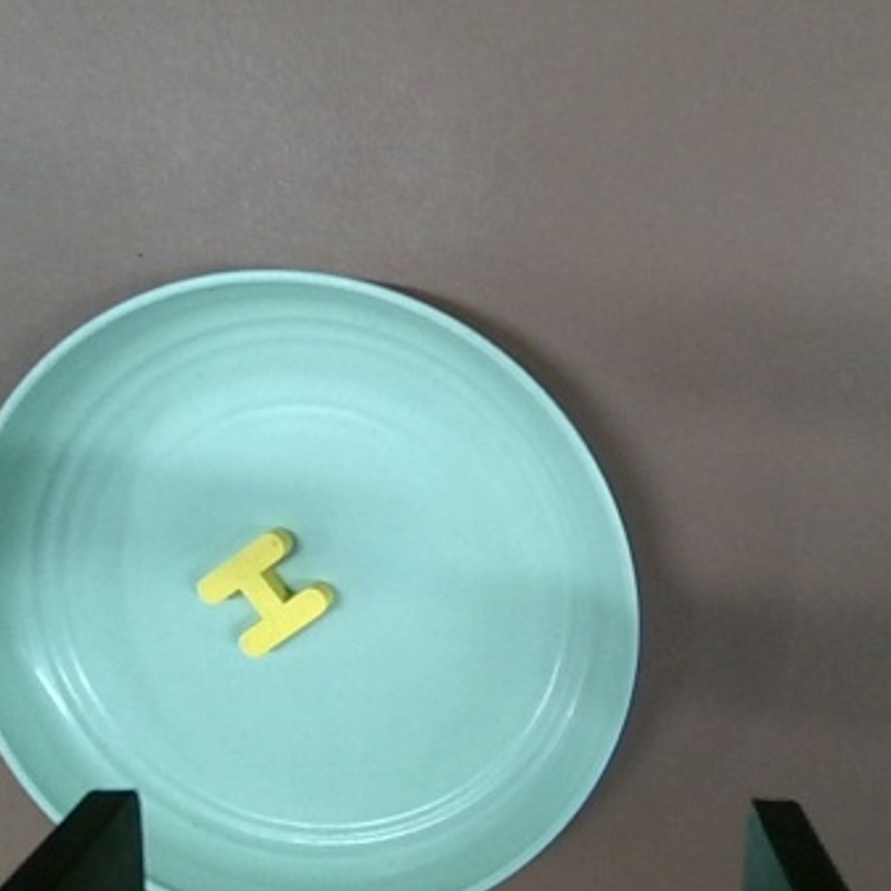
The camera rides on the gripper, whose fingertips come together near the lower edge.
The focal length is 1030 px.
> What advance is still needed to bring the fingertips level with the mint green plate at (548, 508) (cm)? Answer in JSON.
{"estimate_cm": 14}
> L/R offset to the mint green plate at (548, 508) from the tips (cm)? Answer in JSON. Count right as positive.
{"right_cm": 2}
